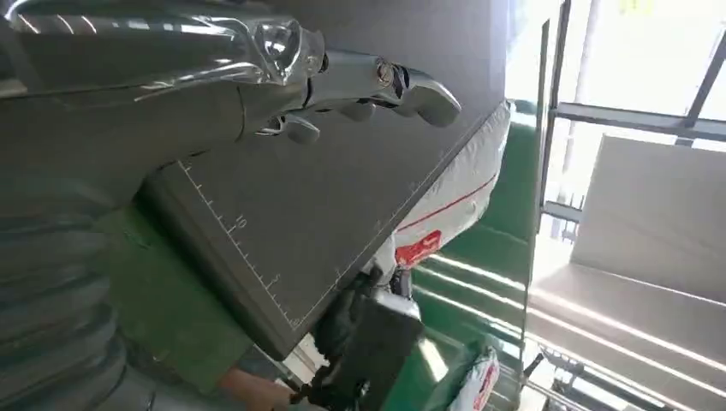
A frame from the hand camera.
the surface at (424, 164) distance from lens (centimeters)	29
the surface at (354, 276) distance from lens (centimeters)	26
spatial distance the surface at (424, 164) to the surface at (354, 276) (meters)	0.10
